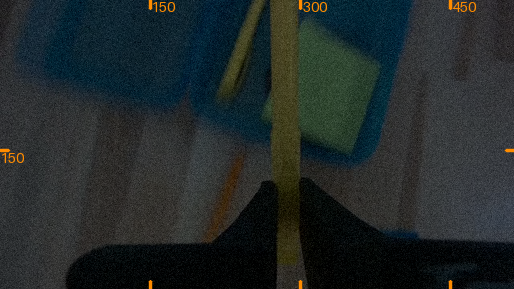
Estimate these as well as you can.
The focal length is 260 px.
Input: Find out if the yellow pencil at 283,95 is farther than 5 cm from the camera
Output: Yes
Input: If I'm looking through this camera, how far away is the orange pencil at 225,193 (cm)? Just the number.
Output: 21.3
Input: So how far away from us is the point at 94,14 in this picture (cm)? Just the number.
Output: 22.1
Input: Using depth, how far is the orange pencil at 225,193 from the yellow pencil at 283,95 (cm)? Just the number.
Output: 13.5
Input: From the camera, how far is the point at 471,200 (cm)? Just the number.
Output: 22.2
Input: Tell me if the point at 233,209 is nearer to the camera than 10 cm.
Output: No
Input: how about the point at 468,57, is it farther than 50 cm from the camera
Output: No
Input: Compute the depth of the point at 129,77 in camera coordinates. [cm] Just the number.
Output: 21.7
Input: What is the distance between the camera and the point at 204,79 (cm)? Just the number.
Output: 21.7
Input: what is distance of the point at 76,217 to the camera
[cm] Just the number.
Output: 20.6
